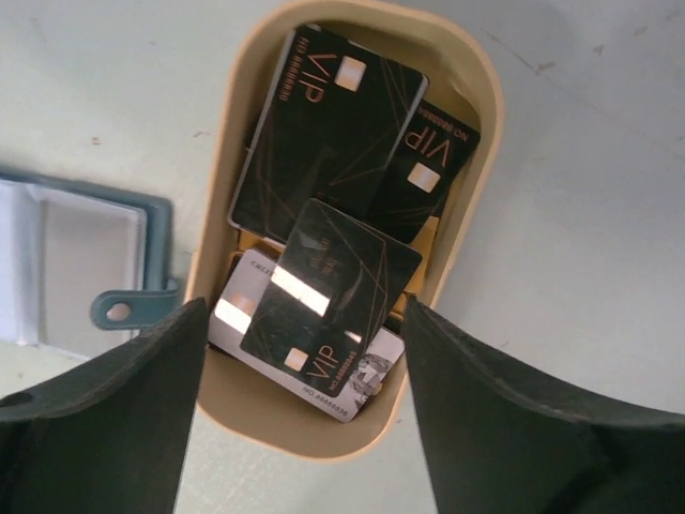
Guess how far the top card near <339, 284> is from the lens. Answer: Along the camera's viewing axis, the top card near <339, 284> is 8.0 in out.
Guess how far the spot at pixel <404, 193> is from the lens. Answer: Along the camera's viewing axis, the spot at pixel <404, 193> is 7.7 in out.
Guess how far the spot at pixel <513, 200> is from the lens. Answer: Along the camera's viewing axis, the spot at pixel <513, 200> is 8.3 in out.
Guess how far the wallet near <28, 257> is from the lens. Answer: Along the camera's viewing axis, the wallet near <28, 257> is 9.5 in out.
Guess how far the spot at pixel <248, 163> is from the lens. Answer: Along the camera's viewing axis, the spot at pixel <248, 163> is 7.6 in out.
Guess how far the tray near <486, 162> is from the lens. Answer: Along the camera's viewing axis, the tray near <486, 162> is 6.5 in out.
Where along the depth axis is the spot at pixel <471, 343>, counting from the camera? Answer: Along the camera's viewing axis, the spot at pixel <471, 343> is 4.3 in out.
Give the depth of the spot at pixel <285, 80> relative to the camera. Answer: The camera is separated from the spot at pixel <285, 80> by 7.2 in.
